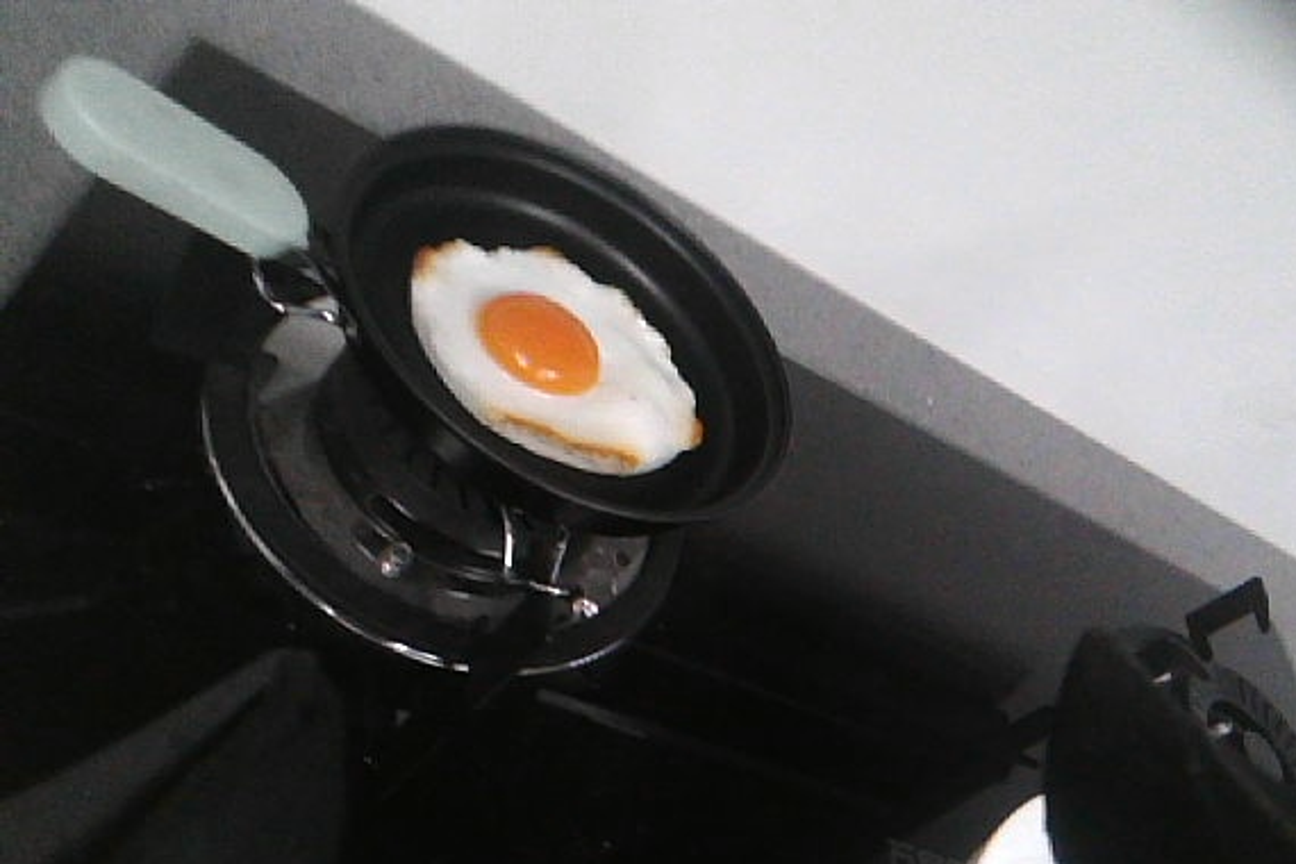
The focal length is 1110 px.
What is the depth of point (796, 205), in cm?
64.2
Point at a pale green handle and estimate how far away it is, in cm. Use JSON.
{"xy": [119, 126], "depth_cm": 24.8}
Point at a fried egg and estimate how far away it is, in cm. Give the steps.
Location: (542, 351)
Edges: (413, 273), (694, 445)
Apparent span = √((694 - 413)² + (445 - 273)²) = 329 px
Physical span ≈ 10.4 cm
Depth = focal length · physical span / apparent span = 1110 · 10.4 / 329 = 35.1 cm
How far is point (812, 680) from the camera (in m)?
0.452
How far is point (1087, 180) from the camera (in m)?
0.630
